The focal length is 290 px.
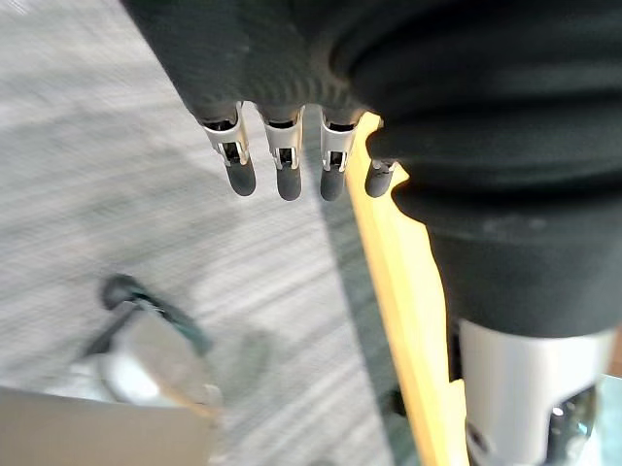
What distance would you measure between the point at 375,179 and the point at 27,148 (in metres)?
0.483

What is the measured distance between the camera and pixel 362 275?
64.2cm

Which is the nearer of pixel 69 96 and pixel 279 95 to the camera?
pixel 279 95

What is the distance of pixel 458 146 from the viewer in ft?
0.164

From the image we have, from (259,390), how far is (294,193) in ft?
1.480

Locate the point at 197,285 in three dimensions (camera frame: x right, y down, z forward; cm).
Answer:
(-20.1, 7.1, 47.8)

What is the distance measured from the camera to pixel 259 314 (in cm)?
52.4

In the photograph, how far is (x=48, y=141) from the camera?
1.294 feet

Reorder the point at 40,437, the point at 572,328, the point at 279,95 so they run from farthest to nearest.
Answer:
the point at 40,437, the point at 279,95, the point at 572,328

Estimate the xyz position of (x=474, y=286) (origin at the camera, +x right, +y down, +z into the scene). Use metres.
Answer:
(0.031, 0.009, 0.060)

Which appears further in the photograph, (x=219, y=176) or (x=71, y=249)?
(x=219, y=176)

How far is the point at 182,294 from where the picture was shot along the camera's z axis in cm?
46.8

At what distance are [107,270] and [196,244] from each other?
4.93 inches

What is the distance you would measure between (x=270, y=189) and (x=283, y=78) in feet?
1.563

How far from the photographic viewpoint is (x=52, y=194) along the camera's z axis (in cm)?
39.7

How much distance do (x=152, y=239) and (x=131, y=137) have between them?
0.511ft

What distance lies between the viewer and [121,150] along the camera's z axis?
0.435 m

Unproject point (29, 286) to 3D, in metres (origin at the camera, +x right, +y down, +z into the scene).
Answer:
(-0.382, 0.058, 0.382)

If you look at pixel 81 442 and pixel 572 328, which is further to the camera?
pixel 81 442

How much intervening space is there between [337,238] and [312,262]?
0.255 feet

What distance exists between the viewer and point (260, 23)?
0.203ft

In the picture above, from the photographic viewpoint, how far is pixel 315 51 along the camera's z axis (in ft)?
0.219

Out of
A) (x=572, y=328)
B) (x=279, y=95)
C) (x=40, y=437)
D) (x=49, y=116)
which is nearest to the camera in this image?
(x=572, y=328)
